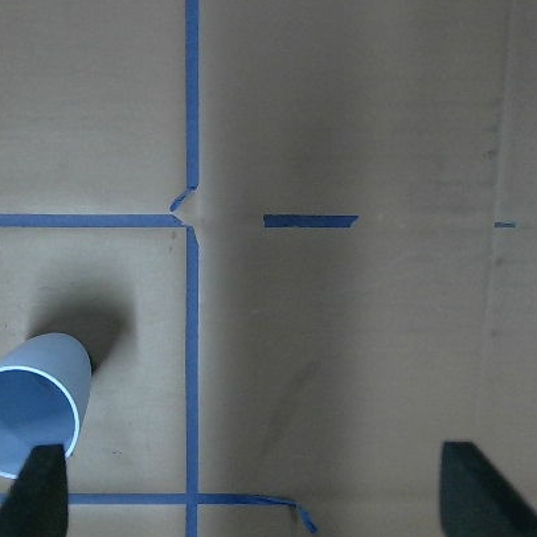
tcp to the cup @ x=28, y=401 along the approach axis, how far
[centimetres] 30.7
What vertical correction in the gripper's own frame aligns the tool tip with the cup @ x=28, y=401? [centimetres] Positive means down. 11.0
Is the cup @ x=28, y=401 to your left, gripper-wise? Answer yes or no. Yes
